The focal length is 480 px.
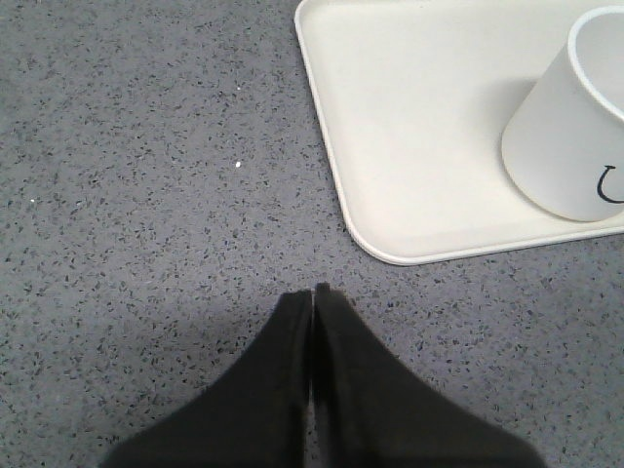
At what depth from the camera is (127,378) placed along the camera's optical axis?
0.227m

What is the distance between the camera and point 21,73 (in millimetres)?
303

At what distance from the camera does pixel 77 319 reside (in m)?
0.237

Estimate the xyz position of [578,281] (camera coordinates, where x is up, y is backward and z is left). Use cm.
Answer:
(-4.0, -27.7, -15.3)

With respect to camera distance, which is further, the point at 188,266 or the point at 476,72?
the point at 476,72

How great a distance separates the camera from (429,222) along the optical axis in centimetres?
28.3

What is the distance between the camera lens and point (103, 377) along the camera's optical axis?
226mm

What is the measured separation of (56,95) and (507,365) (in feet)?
0.999

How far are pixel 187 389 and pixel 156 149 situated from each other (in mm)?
140

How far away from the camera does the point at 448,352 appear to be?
250mm

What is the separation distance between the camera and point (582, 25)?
24.3 centimetres

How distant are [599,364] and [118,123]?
0.304 meters

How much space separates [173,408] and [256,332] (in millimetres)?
51

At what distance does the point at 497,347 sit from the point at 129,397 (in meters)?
0.186

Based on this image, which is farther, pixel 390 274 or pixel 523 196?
pixel 523 196

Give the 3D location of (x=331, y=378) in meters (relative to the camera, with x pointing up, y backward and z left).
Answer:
(-0.029, -0.083, -0.003)

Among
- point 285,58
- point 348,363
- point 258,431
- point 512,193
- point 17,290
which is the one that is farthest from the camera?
point 285,58

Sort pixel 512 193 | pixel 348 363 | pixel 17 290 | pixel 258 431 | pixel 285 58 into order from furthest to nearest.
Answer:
pixel 285 58 > pixel 512 193 > pixel 17 290 > pixel 348 363 > pixel 258 431

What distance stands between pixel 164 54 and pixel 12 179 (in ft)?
0.407

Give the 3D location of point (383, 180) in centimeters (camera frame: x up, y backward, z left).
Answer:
(1.9, -29.4, -4.4)

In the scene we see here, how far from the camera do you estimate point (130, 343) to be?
23.5 cm

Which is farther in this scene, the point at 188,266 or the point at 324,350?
the point at 188,266

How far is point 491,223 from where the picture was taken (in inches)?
11.31
